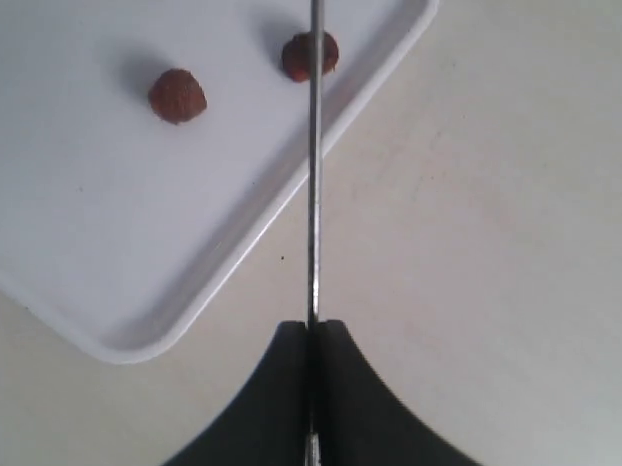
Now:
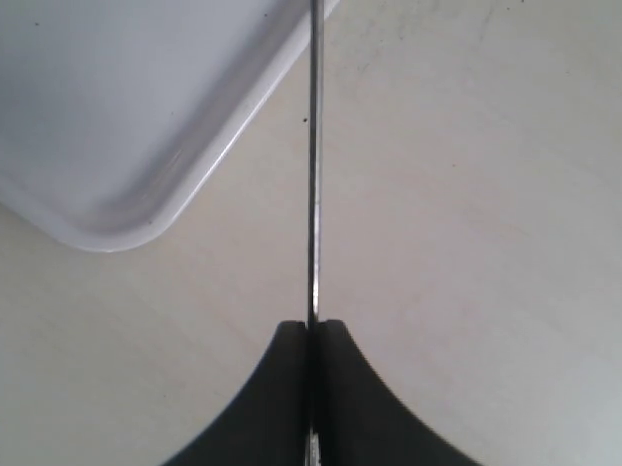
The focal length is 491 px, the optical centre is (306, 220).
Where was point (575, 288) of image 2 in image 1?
[491, 389]
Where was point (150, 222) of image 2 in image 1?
[160, 340]
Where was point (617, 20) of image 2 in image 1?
[516, 183]
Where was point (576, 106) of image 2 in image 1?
[486, 248]
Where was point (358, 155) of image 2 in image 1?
[322, 285]
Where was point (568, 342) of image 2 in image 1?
[487, 433]
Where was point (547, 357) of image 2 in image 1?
[471, 445]
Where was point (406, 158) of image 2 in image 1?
[359, 287]
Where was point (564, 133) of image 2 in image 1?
[478, 268]
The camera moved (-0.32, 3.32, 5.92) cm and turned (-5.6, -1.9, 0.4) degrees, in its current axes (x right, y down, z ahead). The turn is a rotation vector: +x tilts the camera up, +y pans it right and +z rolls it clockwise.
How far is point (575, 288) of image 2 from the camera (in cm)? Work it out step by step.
In image 1: (491, 389)
Lens distortion: small
With the camera's turn undone = (491, 389) rotated by (5.6, 1.9, -0.4) degrees = (505, 337)
Disparity in x = 505 - 575 = -70 px
Pixels from centre = 505 - 306 = 199 px
Depth = (focal length * move right - pixels from centre * move ahead) / disparity = (491 * (-0.32) - 199 * 5.92) / (-70) = (-157.12 - 1178.08) / (-70) = -1335.2 / (-70) = 19.1 cm
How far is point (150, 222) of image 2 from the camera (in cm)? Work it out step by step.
In image 1: (160, 340)
Lens distortion: small
With the camera's turn undone = (160, 340) rotated by (5.6, 1.9, -0.4) degrees = (181, 290)
Disparity in y = 290 - 222 = 68 px
Pixels from centre = 290 - 220 = 70 px
Depth = (focal length * move down - pixels from centre * move ahead) / disparity = (491 * 3.32 - 70 * 5.92) / 68 = (1630.12 - 414.4) / 68 = 1215.72 / 68 = 17.9 cm
